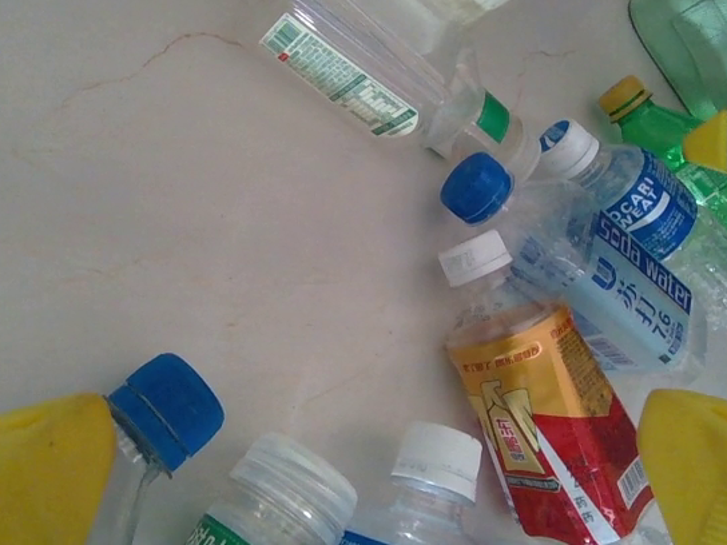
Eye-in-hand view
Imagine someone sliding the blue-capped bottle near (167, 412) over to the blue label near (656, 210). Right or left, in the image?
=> Right.
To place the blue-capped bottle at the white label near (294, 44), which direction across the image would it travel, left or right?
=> Right.
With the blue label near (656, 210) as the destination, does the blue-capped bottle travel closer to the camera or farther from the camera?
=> Farther.
